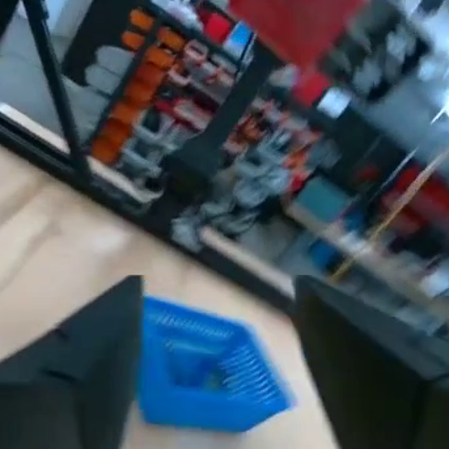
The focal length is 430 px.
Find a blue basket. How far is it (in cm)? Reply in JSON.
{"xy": [199, 393], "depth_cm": 35.6}
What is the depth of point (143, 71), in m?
2.302
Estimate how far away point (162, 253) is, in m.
0.650
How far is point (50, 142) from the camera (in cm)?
70.9
